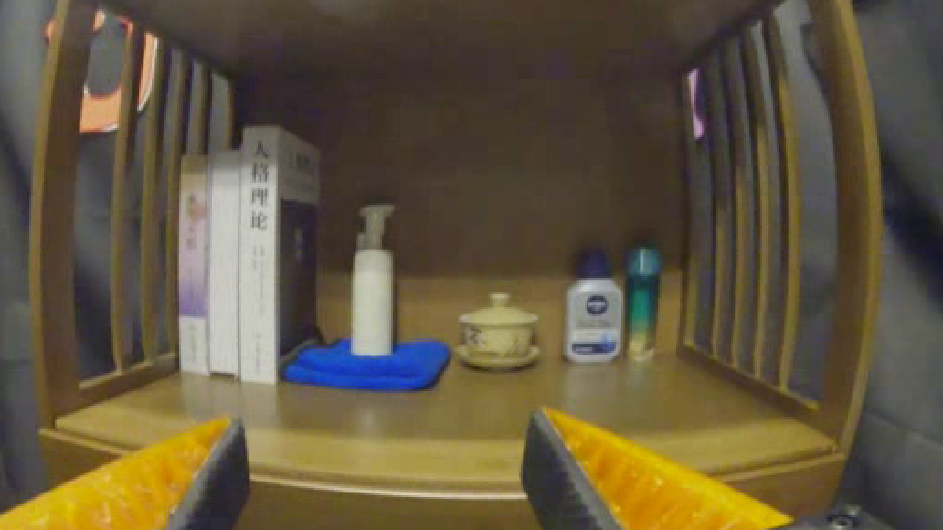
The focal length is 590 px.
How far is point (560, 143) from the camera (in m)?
0.643
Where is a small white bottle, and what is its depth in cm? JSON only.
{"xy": [594, 296], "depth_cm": 58.2}
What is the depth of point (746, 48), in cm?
43.7
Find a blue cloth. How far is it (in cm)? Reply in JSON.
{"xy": [326, 366], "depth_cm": 51.9}
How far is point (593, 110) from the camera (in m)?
0.639
